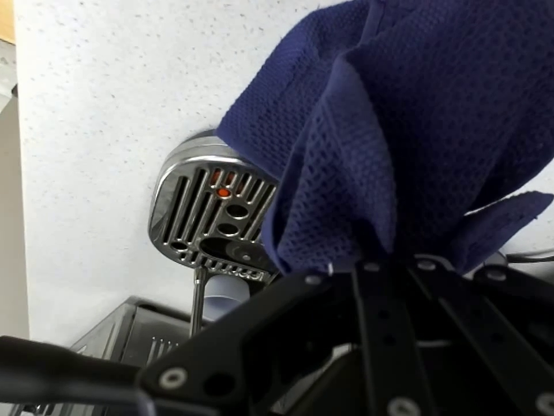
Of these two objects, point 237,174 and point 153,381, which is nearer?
point 153,381

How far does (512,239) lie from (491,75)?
0.34 meters

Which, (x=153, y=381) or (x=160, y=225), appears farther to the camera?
(x=160, y=225)

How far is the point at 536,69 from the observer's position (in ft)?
0.47

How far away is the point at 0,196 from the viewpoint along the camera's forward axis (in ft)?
3.75

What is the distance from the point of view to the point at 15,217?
112.6 cm

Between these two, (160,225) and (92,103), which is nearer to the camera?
(92,103)

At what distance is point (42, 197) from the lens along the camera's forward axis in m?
0.46

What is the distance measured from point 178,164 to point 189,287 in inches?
12.04

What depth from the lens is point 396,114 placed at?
0.16 m

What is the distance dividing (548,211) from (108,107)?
0.41 m

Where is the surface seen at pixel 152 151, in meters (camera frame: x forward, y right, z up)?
(0.384, -0.111, 0.051)

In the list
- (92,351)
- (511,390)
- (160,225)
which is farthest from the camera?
(92,351)

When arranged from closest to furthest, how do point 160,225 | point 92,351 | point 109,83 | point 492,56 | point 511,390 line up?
point 511,390, point 492,56, point 109,83, point 160,225, point 92,351

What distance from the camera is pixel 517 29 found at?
14.0 centimetres

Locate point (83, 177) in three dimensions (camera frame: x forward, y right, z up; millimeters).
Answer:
(425, -189, 30)

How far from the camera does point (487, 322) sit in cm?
9.0

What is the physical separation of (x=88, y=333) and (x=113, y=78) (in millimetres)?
550

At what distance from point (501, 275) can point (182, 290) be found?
21.13 inches

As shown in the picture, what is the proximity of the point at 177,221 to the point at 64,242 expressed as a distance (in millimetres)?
221

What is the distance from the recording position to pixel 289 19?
272 millimetres

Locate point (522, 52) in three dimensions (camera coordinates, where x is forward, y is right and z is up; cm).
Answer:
(14.0, 8.5, 5.4)

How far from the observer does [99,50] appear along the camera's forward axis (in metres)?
0.31
